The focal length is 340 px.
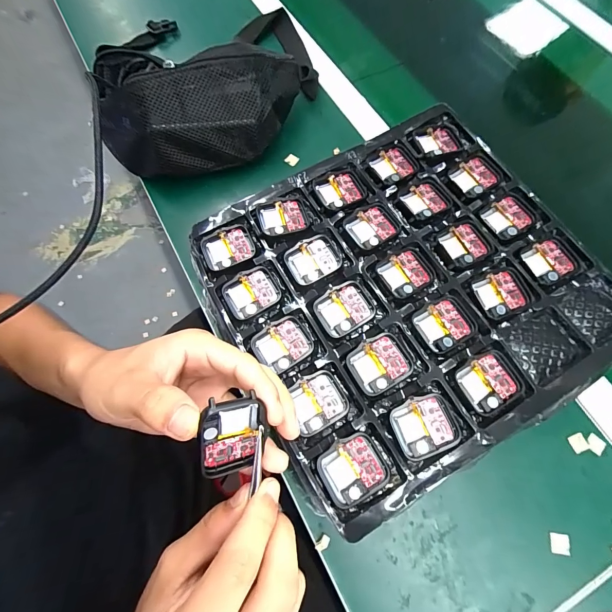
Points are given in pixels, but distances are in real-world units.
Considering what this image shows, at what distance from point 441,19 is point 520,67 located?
26.1cm

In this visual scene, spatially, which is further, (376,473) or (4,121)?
(4,121)

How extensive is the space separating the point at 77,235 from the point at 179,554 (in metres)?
1.35

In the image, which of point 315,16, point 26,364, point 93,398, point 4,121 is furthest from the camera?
point 4,121

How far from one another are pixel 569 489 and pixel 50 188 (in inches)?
66.51

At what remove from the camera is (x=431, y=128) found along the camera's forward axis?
32.8cm

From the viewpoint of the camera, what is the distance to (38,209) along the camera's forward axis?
129.8 cm

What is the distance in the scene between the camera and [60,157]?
128.2 cm

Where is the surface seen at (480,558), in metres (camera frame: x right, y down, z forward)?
(0.156, 0.227, 0.302)

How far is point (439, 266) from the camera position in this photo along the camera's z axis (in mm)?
278

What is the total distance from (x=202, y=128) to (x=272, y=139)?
0.303 ft

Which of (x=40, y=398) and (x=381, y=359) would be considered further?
(x=40, y=398)

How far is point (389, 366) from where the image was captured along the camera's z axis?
0.25m

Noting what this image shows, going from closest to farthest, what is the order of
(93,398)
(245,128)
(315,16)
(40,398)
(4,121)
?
(93,398) < (40,398) < (245,128) < (315,16) < (4,121)

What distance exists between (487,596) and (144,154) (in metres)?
0.58

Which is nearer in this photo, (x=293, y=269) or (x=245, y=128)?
(x=293, y=269)

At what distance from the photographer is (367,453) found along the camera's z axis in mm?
232

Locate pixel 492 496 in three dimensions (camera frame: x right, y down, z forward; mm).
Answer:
(179, 182, 323)

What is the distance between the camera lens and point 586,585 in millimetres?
296

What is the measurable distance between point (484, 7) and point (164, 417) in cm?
116.1

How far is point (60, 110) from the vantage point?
143.5 centimetres

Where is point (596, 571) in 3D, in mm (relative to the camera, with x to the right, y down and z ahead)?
(258, 235, 299)

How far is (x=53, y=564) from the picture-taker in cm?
27.5
